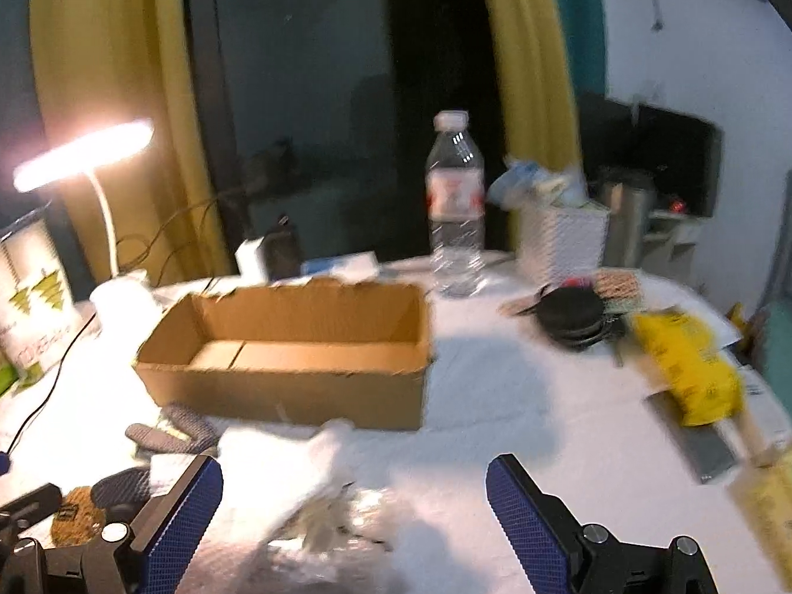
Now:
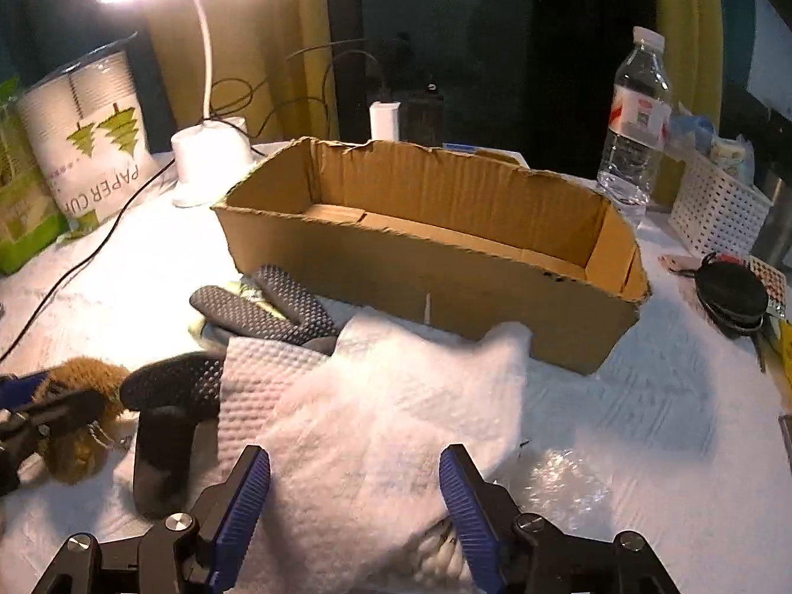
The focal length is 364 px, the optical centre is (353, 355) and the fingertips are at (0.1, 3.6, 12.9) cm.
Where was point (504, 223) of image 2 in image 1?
[343, 327]
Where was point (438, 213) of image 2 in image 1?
[293, 331]
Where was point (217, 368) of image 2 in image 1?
[147, 475]
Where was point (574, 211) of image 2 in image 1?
[394, 304]
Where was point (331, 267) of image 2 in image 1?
[215, 396]
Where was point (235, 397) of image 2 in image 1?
[159, 490]
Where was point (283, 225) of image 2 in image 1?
[172, 374]
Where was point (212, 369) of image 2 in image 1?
[145, 476]
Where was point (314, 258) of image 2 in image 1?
[203, 391]
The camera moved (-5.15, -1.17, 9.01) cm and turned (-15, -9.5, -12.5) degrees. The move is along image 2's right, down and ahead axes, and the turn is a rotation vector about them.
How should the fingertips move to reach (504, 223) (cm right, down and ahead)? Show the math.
Same point in image 1: (343, 327)
Lens distortion: too large to triangulate
Depth by eye ≈ 25.3 cm
Right of the camera ≈ 11.8 cm
Down from the camera ≈ -10.4 cm
Offset = (right, down, depth) - fingertips = (11.8, -10.4, 25.3) - (0.1, 3.6, 12.9) = (11.7, -14.0, 12.4) cm
Between the fingers? no
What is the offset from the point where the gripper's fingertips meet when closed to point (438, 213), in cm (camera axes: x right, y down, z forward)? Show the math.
Same point in image 1: (293, 331)
Lens distortion: too large to triangulate
Depth by eye ≈ 27.3 cm
Right of the camera ≈ 6.9 cm
Down from the camera ≈ -11.6 cm
Offset = (right, down, depth) - fingertips = (6.9, -11.6, 27.3) - (0.1, 3.6, 12.9) = (6.8, -15.2, 14.4) cm
Between the fingers? no
